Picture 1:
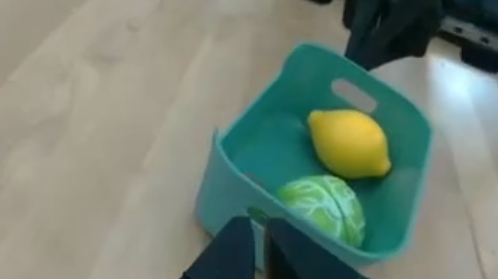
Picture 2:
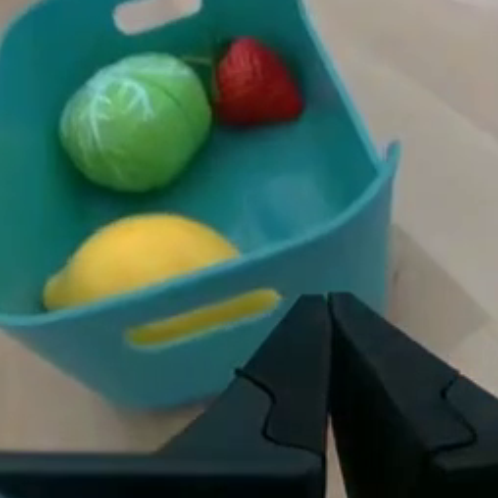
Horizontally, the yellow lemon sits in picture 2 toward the left.
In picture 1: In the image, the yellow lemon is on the right.
